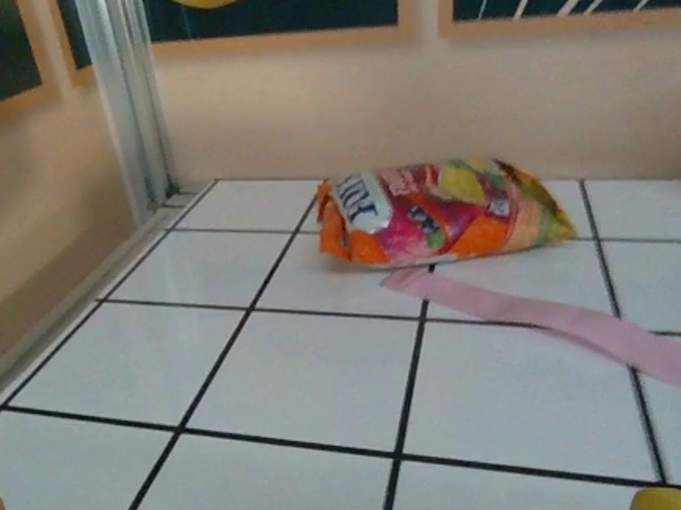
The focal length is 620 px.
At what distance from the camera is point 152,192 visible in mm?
583

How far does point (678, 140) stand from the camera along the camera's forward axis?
488mm

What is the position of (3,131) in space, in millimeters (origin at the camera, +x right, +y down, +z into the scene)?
(-234, -86, 422)

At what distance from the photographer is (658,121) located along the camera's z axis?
19.12 inches

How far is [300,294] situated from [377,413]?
11.3cm

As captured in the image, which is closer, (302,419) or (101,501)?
(101,501)

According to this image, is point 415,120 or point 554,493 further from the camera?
point 415,120

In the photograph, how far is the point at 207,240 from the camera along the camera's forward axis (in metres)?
0.447

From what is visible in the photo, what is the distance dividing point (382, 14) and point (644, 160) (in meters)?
0.233

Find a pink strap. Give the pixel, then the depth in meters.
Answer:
(590, 339), 0.312 meters

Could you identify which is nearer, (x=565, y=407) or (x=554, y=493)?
(x=554, y=493)

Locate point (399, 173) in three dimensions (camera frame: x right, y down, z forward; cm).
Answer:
(3.9, -5.5, 42.9)

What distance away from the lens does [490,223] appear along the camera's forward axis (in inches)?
14.82

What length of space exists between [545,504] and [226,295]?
218mm

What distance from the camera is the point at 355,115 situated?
0.535 metres

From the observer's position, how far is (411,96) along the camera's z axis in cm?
51.8

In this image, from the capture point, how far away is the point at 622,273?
365mm

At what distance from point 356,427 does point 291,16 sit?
0.367m
